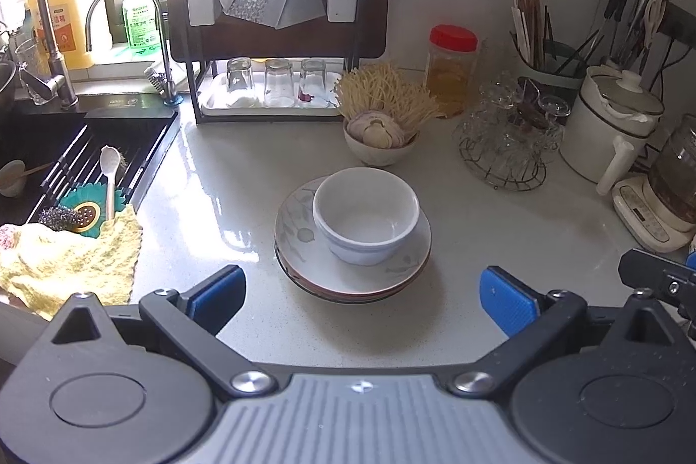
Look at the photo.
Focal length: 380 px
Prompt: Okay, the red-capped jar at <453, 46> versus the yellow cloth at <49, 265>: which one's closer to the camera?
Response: the yellow cloth

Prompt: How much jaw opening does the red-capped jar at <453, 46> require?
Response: 87 millimetres

